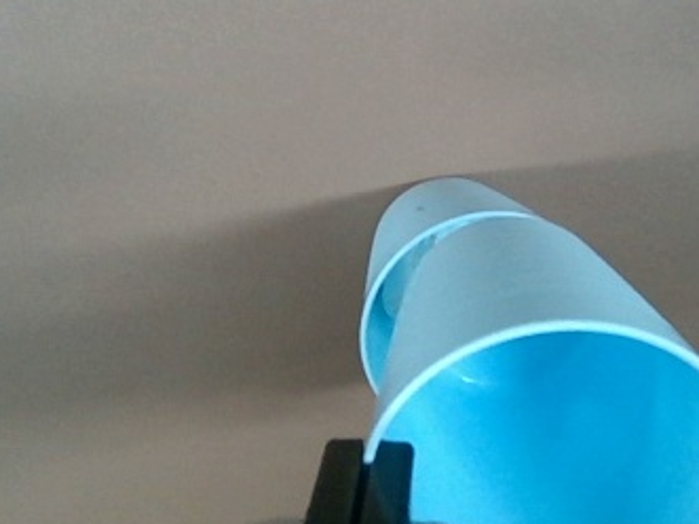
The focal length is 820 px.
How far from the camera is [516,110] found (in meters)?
0.301

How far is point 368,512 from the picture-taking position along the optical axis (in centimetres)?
13.8

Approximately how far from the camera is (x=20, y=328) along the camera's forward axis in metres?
0.324

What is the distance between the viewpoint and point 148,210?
309mm

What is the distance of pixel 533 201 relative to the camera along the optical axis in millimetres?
313

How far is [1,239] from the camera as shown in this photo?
0.312 m

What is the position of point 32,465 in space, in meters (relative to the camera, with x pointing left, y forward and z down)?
(0.126, 0.345, 0.081)

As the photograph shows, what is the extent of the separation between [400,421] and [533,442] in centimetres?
4.2

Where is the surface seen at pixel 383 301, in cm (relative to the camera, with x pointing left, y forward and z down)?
(-1.1, 25.9, 1.2)

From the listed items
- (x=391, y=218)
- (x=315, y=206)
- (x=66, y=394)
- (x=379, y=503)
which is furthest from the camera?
(x=66, y=394)

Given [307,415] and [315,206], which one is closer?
[315,206]

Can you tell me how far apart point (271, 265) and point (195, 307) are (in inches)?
1.33

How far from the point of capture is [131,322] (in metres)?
0.324

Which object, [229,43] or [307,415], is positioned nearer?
[229,43]

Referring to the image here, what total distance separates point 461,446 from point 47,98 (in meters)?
0.188

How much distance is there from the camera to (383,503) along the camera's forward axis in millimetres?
140

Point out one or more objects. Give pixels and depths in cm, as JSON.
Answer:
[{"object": "blue cup", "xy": [571, 444], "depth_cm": 21.5}]

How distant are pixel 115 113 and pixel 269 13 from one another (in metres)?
0.066
